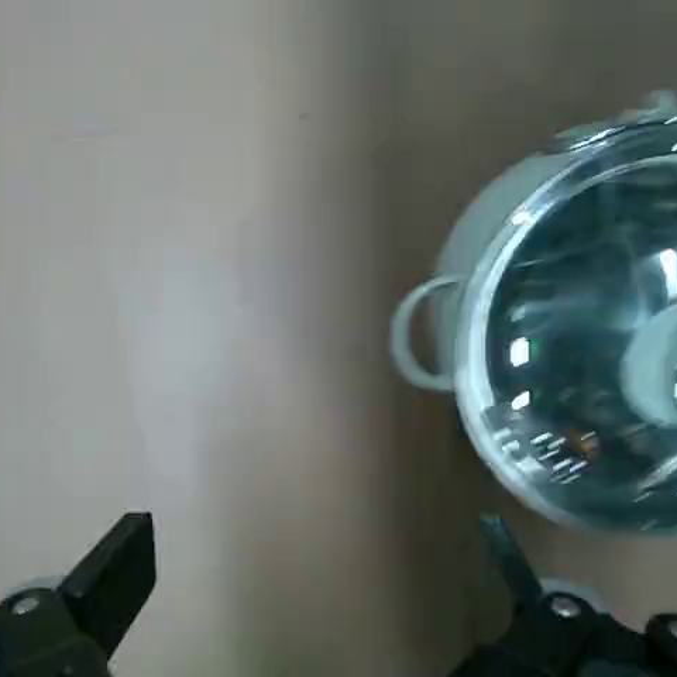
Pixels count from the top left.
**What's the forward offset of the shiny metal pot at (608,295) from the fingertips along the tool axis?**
To be level with the shiny metal pot at (608,295), the gripper must still advance 20.3 centimetres.

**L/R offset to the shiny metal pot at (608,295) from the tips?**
The lateral shift required before the jaws line up with the shiny metal pot at (608,295) is 17.1 centimetres to the right.

